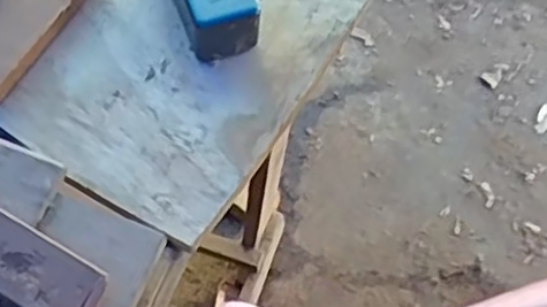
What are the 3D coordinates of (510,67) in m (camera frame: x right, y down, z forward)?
(0.417, -0.153, 1.409)

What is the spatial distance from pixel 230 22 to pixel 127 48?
0.095 metres

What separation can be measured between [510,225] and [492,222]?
2.9 centimetres

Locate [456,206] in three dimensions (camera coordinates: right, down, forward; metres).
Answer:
(0.299, 0.088, 1.294)

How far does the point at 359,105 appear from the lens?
1378mm

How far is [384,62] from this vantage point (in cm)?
142.0

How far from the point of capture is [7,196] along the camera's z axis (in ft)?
1.622

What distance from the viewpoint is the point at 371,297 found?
3.967ft

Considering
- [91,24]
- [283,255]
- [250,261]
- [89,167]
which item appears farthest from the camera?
[283,255]

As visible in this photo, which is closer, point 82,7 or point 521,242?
point 82,7

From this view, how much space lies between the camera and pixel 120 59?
2.009ft

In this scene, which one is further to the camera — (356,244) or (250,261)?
(356,244)

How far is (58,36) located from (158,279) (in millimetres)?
225

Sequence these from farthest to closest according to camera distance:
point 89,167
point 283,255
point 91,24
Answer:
point 283,255
point 91,24
point 89,167

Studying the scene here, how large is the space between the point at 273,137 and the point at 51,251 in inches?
7.89

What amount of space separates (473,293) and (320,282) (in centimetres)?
23.8

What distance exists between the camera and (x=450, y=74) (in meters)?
1.409

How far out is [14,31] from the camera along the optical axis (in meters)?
0.591

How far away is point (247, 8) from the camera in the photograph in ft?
1.909

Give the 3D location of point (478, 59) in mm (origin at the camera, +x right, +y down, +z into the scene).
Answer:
(365, -170, 1423)

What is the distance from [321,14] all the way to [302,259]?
2.152ft

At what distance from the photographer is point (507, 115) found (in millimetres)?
1377

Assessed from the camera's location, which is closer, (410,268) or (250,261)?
(250,261)
